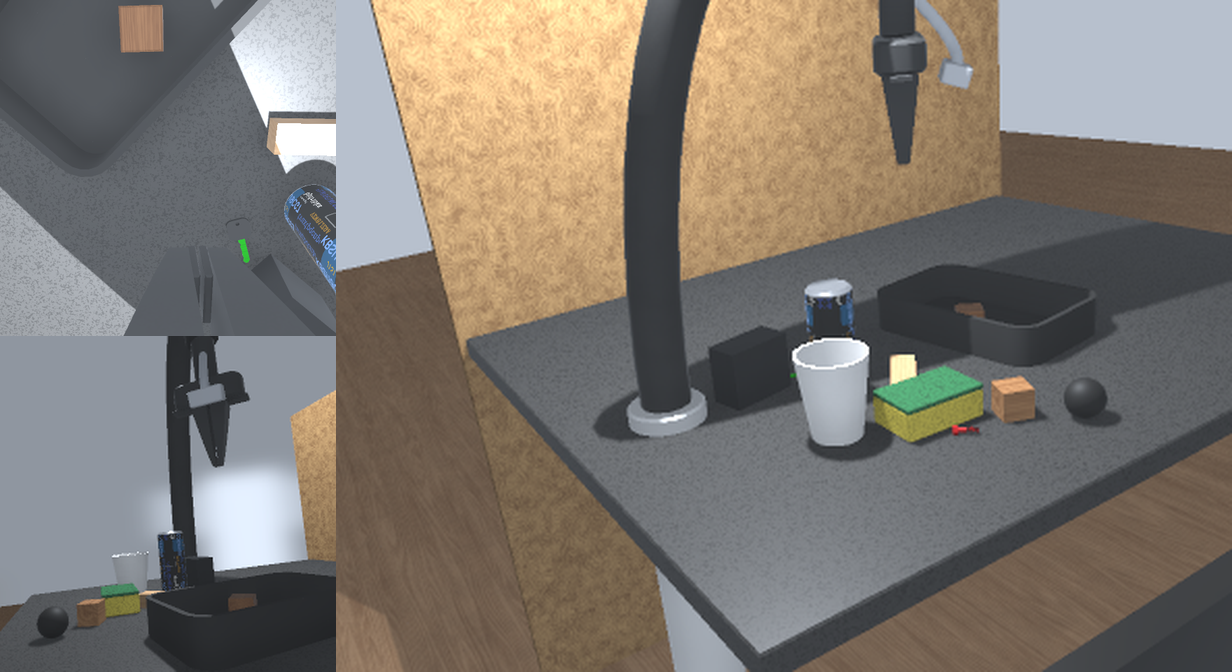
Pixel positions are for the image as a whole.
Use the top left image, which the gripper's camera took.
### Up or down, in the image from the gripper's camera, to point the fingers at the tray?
Up.

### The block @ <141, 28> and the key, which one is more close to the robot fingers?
The block.

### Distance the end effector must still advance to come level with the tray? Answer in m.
0.235 m.

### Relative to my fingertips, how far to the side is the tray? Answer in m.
0.082 m to the left.

